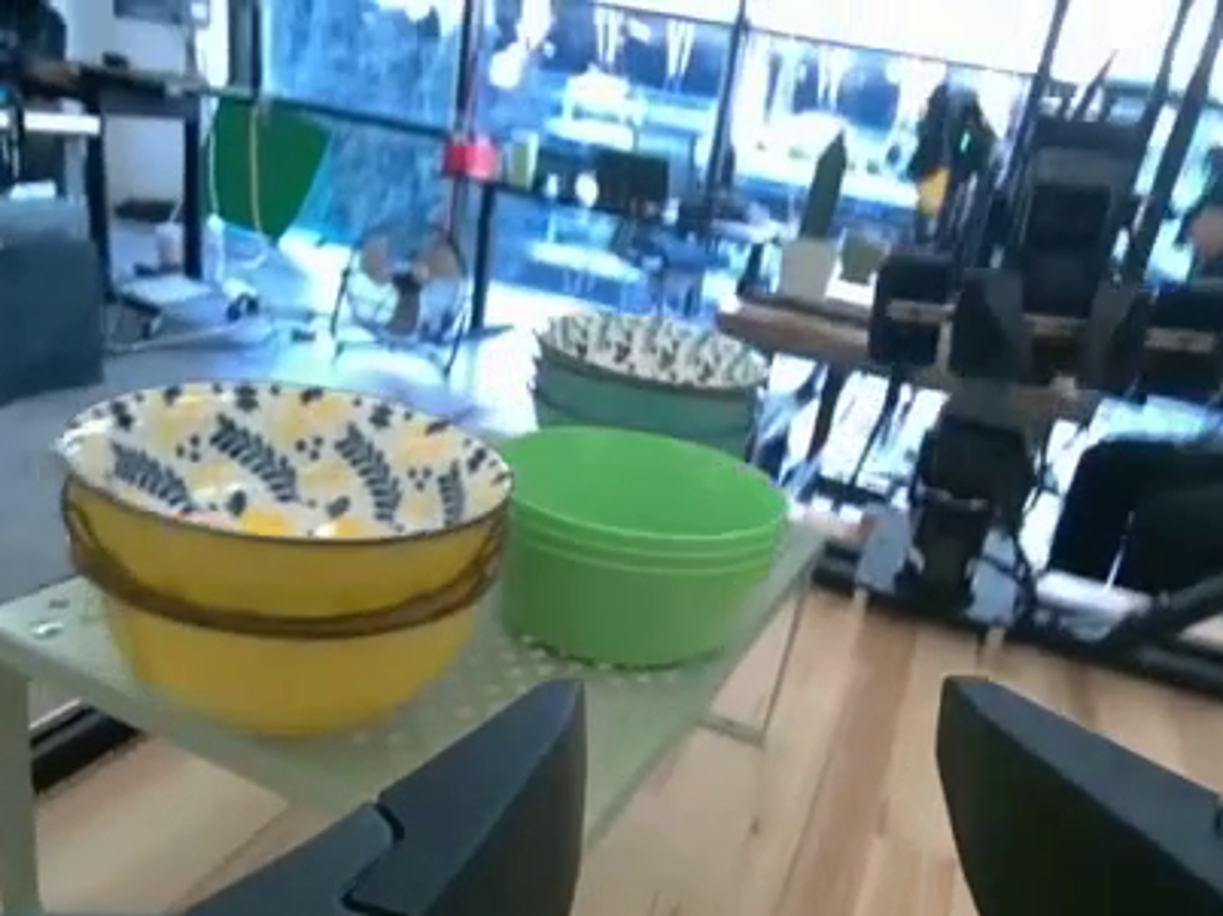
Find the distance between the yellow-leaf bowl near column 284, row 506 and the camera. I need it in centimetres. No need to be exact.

34 centimetres

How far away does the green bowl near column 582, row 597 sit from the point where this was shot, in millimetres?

345 millimetres

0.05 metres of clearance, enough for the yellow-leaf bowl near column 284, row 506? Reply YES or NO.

NO

